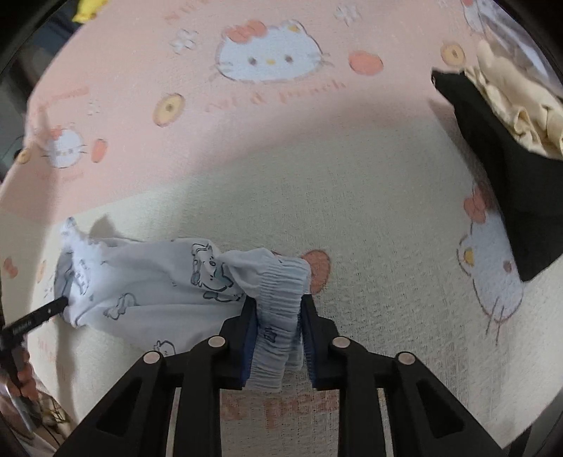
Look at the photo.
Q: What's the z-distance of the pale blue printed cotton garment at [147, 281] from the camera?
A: roughly 14.8cm
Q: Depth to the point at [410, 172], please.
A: roughly 18.2cm
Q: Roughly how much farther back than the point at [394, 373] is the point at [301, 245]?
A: roughly 11.3cm
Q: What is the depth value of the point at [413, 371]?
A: roughly 5.8cm
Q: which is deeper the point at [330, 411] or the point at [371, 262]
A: the point at [371, 262]
